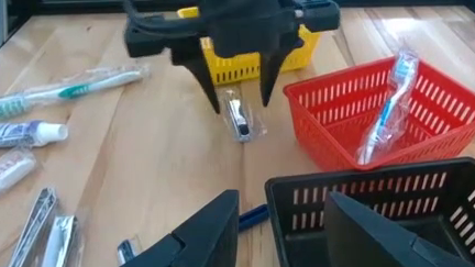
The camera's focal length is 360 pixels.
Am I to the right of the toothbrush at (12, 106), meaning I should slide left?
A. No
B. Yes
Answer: B
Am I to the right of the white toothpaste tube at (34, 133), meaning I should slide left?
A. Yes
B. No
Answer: A
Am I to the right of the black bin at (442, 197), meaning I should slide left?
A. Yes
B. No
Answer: B
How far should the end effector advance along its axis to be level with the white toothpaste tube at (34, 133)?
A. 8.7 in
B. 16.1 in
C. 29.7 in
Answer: A
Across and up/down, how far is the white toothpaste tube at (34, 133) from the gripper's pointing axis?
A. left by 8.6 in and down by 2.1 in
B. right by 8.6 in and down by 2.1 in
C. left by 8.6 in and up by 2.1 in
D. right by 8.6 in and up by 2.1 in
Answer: A
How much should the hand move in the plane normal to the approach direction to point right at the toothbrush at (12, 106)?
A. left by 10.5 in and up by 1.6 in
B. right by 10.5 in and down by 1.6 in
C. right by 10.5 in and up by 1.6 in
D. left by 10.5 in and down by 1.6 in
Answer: D
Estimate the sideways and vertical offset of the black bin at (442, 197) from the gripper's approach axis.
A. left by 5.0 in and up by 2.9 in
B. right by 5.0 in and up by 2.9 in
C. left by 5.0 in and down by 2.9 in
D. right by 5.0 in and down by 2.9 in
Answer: D
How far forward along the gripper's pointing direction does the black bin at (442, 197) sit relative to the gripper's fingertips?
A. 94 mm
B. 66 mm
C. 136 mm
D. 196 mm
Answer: C
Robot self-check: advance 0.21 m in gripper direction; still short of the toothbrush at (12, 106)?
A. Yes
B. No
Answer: A
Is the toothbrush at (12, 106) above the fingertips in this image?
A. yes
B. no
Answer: A
